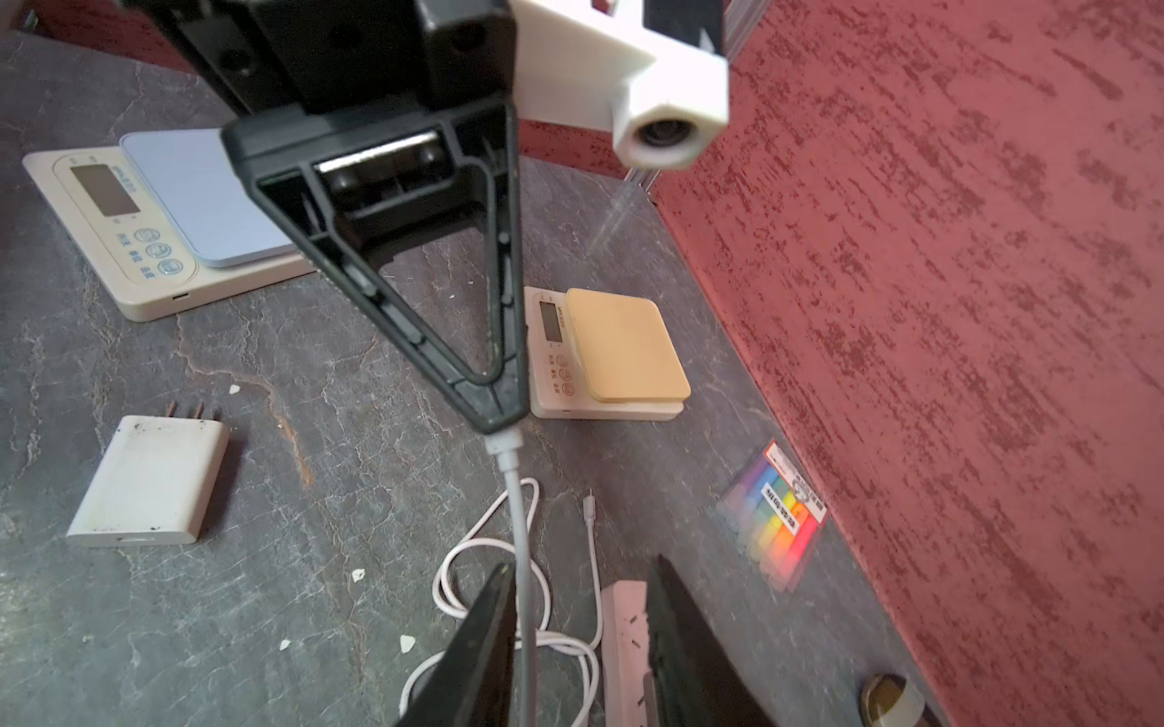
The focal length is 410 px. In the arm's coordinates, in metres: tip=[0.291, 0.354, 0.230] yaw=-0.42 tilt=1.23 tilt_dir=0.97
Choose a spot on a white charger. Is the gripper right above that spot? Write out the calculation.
White charger: at (147, 495)
Spot straight below the gripper: (413, 680)
Gap right in the picture ≈ -0.155 m
Gap up in the picture ≈ 0.062 m
Picture right, in the arm's axes = (cos(yaw), sin(yaw)) = (cos(-0.42), sin(-0.42)) = (0.913, -0.408)
Picture up, in the arm's axes = (-sin(yaw), cos(yaw)) = (0.408, 0.913)
Move = gap right × picture right + gap up × picture up = -0.155 × (0.913, -0.408) + 0.062 × (0.408, 0.913) = (-0.116, 0.120) m
Goal = tip + move = (0.291, 0.354) + (-0.116, 0.120) = (0.175, 0.474) m
Distance to move = √((-0.116)² + 0.120²) = 0.167 m
Lined up (within 0.02 m)? 0.167 ≥ 0.02, so no
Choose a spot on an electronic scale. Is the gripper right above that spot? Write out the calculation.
Electronic scale: at (171, 233)
Spot straight below the gripper: (413, 680)
Gap right in the picture ≈ -0.231 m
Gap up in the picture ≈ 0.224 m
Picture right, in the arm's axes = (cos(yaw), sin(yaw)) = (cos(-0.42), sin(-0.42)) = (0.913, -0.408)
Picture up, in the arm's axes = (-sin(yaw), cos(yaw)) = (0.408, 0.913)
Move = gap right × picture right + gap up × picture up = -0.231 × (0.913, -0.408) + 0.224 × (0.408, 0.913) = (-0.120, 0.299) m
Goal = tip + move = (0.291, 0.354) + (-0.120, 0.299) = (0.171, 0.653) m
Distance to move = √((-0.120)² + 0.299²) = 0.322 m
Lined up (within 0.02 m)? 0.322 ≥ 0.02, so no
